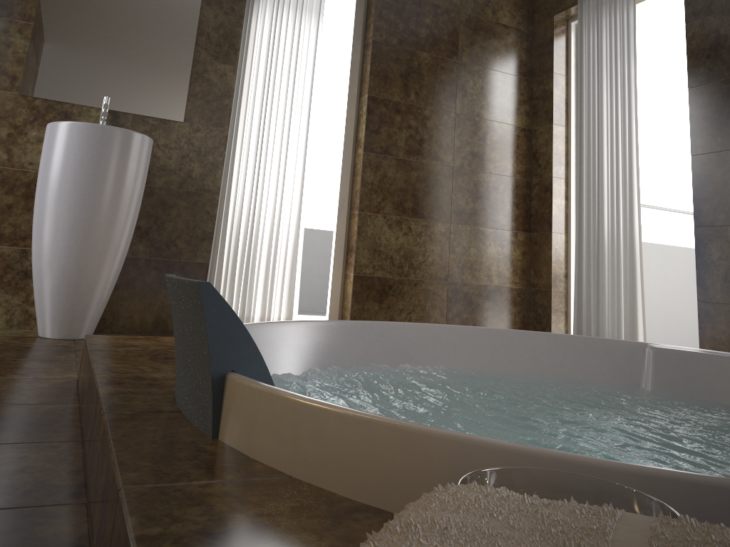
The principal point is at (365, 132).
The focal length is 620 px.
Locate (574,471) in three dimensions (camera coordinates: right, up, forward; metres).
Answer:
(0.19, -0.31, 0.56)

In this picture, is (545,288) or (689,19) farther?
(545,288)

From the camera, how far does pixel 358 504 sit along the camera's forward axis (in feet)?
2.12

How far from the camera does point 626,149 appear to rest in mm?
3447

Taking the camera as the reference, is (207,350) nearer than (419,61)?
Yes

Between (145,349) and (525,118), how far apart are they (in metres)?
3.19

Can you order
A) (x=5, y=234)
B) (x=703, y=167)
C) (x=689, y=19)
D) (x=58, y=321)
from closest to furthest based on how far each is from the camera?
(x=58, y=321), (x=5, y=234), (x=703, y=167), (x=689, y=19)

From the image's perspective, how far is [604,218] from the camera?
3.50 meters

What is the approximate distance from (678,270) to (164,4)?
3.43 m

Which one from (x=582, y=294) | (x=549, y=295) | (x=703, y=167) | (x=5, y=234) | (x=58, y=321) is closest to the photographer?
(x=58, y=321)

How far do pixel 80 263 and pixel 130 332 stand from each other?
1.90 feet

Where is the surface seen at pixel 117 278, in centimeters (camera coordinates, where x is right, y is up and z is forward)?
(-119, -71, 298)

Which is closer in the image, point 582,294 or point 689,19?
point 689,19

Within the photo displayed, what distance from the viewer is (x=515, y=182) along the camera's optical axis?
4.11 meters

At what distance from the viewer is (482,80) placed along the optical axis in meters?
4.14

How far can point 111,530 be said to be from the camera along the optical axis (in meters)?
0.64

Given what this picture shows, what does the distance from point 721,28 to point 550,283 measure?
1774mm

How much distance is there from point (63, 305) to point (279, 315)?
3.54 feet

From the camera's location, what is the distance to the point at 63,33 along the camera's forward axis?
3056 mm

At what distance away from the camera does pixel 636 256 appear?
129 inches

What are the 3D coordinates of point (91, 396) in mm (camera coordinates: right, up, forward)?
(-527, -511, 1189)

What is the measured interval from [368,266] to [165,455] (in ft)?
9.30

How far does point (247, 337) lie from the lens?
0.89m
